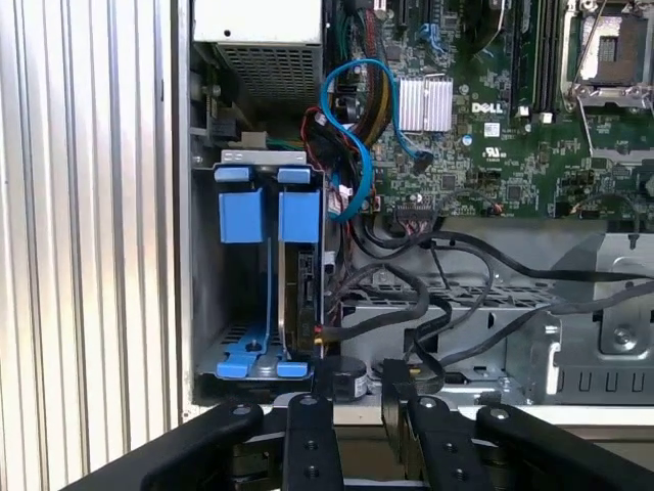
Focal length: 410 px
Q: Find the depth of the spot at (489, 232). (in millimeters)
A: approx. 364 mm
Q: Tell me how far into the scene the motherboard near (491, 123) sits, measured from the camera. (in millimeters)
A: approx. 342 mm
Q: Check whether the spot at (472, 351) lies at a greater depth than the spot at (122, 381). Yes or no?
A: no
